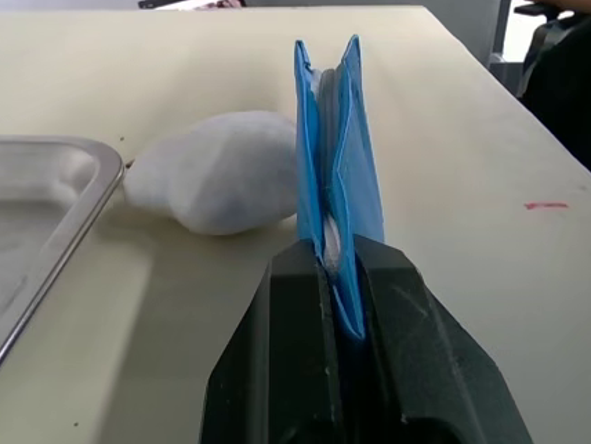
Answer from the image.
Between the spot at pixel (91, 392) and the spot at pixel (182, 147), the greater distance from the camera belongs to the spot at pixel (182, 147).
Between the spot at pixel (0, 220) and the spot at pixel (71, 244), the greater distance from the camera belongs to the spot at pixel (0, 220).
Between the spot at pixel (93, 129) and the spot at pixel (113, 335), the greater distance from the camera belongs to the spot at pixel (93, 129).
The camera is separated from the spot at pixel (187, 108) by 0.37 metres.
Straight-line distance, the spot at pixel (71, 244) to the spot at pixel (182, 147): 0.06 metres.
